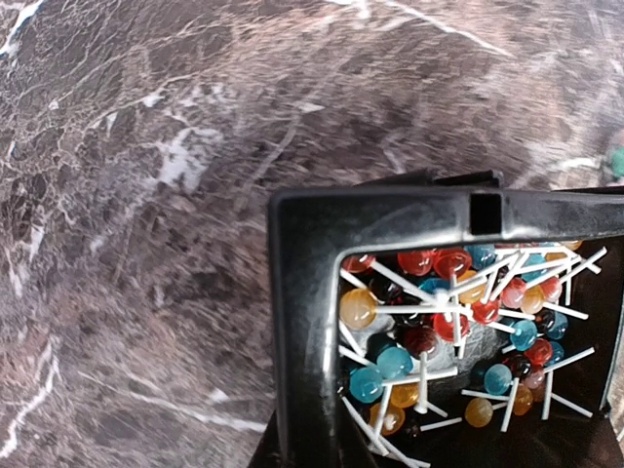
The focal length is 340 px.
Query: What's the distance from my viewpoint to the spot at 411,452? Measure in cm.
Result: 11.9 centimeters
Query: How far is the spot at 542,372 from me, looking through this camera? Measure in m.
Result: 0.132 meters
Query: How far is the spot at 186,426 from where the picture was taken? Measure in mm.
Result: 145 millimeters
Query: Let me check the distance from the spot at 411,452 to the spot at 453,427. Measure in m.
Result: 0.027 meters
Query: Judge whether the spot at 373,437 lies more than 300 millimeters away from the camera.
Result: no
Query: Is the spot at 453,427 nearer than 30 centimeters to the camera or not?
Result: yes
